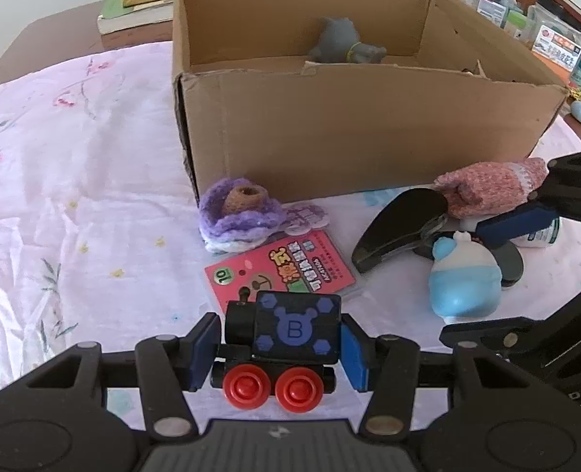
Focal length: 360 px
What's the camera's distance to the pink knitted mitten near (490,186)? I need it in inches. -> about 7.8 in
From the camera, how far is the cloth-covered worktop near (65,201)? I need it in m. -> about 0.230 m
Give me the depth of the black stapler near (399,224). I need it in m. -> about 0.222 m
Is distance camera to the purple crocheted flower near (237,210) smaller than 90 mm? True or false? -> false
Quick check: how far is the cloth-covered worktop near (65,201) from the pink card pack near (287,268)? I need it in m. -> about 0.173 m
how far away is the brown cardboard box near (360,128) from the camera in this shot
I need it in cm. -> about 19.9 cm
